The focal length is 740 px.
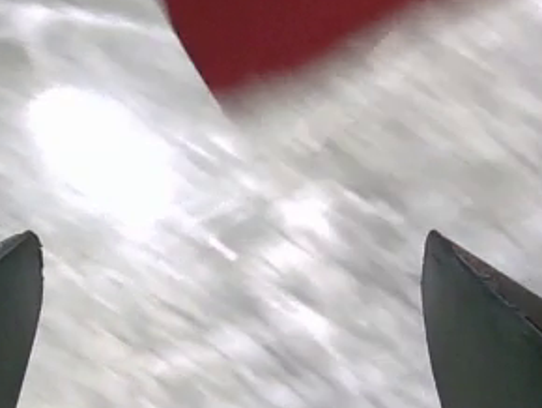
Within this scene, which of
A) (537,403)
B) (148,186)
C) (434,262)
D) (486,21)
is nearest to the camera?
(537,403)

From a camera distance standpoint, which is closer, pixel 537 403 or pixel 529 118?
pixel 537 403

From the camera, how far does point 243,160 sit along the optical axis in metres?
0.288

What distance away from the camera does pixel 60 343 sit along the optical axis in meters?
0.308

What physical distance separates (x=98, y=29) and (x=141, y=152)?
5.2 cm

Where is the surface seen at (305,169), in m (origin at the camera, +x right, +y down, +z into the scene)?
(0.013, -0.014, 0.285)

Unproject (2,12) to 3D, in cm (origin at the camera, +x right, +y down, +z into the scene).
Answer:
(-10.9, -7.8, 29.2)

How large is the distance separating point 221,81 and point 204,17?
2.5cm

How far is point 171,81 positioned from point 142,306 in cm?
9.2

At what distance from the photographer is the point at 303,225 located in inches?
11.34

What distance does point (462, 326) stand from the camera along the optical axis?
0.121 meters

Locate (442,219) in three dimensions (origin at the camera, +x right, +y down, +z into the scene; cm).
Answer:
(6.5, 0.6, 28.1)

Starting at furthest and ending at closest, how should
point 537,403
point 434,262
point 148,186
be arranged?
point 148,186 → point 434,262 → point 537,403

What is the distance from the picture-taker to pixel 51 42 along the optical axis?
0.291m

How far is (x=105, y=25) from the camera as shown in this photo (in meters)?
0.287

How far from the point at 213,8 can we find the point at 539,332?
0.214 m

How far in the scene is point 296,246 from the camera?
0.290 metres

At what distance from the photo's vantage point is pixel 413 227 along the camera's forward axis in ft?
0.928

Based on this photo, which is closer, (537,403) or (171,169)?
(537,403)

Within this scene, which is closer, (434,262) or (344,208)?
(434,262)

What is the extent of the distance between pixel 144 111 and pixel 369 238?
101mm

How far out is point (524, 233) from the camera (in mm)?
278

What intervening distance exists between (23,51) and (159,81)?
5.8 cm
